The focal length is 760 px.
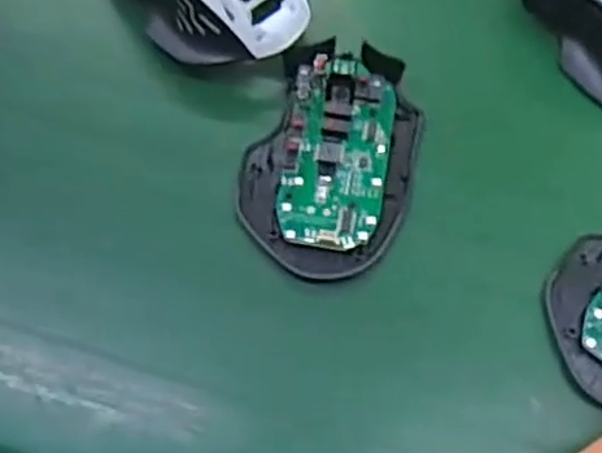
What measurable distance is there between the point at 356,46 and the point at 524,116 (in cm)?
8.9

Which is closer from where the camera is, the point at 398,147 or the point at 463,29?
the point at 398,147

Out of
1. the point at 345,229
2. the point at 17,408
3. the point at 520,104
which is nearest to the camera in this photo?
the point at 17,408

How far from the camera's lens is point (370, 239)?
32.5 centimetres

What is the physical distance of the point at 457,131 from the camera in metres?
0.359

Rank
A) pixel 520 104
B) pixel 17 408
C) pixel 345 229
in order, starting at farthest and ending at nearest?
1. pixel 520 104
2. pixel 345 229
3. pixel 17 408

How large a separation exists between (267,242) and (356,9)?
5.36 inches

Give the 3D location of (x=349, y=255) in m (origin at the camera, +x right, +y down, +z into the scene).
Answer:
(0.021, 0.012, 0.322)

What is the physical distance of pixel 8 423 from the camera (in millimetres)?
295

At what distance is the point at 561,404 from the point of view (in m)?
0.301

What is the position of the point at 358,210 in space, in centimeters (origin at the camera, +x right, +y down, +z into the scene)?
(2.5, -0.7, 33.0)

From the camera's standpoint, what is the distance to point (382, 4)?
1.268 ft

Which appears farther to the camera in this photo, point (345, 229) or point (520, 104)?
point (520, 104)

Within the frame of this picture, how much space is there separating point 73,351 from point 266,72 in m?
0.165

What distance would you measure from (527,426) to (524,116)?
152 millimetres

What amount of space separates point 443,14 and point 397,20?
25 millimetres

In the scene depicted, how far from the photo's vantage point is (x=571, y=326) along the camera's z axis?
1.020ft

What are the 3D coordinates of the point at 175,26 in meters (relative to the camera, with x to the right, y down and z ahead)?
(-0.059, -0.094, 0.360)

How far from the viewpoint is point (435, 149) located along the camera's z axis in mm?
352

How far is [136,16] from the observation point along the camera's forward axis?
38.7 centimetres

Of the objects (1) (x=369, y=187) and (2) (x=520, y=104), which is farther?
(2) (x=520, y=104)

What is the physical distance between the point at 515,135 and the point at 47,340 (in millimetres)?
232

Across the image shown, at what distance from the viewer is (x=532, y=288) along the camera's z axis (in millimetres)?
320
